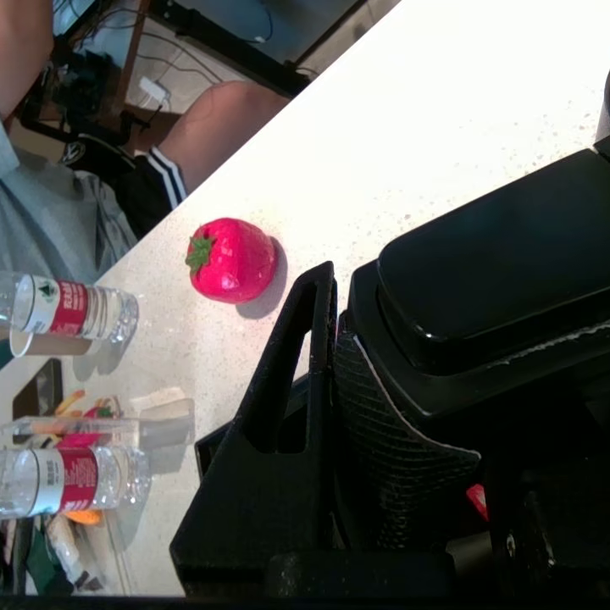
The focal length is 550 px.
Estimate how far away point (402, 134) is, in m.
0.417
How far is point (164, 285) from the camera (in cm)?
62.8
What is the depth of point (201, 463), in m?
0.511
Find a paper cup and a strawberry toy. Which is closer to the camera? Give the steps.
Paper cup: pixel (29, 344), depth: about 65.3 cm
Strawberry toy: pixel (232, 248), depth: about 45.5 cm
Compare the depths: 45.5 < 65.3
Closer: strawberry toy
